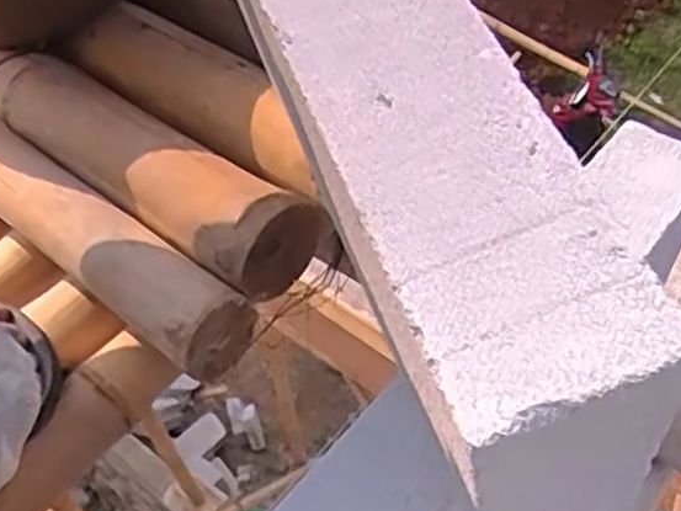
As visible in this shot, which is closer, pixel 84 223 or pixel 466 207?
pixel 466 207

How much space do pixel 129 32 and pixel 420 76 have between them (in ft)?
1.400

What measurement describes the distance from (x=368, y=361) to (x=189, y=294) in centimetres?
94.6

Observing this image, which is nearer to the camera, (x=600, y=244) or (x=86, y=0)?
(x=600, y=244)

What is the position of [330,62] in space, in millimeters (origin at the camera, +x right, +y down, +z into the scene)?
(-4, -74, 314)

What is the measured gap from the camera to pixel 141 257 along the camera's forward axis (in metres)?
0.526

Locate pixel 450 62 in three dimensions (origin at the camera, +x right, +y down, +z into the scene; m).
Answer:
(0.041, -0.072, 0.305)

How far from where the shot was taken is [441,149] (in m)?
0.284

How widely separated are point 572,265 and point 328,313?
117.0 centimetres

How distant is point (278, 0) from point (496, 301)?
0.162 metres

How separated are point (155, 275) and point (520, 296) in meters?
0.315

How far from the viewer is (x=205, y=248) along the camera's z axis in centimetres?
53.0

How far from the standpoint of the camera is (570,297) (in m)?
0.246

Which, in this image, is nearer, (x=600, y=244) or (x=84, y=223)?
(x=600, y=244)

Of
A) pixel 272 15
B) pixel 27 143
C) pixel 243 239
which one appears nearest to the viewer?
pixel 272 15

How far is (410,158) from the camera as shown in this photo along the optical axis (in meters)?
0.285

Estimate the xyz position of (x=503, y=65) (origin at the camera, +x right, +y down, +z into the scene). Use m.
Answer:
(0.059, -0.069, 0.298)

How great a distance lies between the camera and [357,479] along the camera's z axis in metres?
0.439

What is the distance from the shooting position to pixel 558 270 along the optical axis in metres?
0.252

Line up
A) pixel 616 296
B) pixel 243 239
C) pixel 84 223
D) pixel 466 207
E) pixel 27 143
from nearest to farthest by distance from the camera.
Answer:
1. pixel 616 296
2. pixel 466 207
3. pixel 243 239
4. pixel 84 223
5. pixel 27 143

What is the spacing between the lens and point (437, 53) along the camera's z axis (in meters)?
0.308

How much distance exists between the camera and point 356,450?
0.444 metres

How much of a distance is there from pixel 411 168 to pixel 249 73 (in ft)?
1.135
